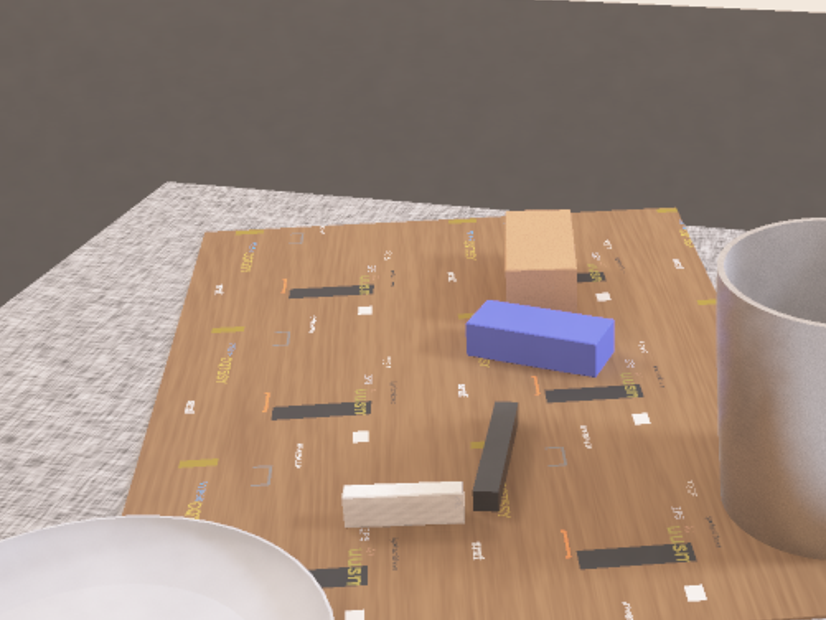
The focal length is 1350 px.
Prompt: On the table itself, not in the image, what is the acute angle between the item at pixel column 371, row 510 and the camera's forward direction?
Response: 86°

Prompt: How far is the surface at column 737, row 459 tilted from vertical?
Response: 4°

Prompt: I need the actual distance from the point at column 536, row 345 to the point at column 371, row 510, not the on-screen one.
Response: 20.5 centimeters

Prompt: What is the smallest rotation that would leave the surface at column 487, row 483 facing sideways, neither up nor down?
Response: 88°

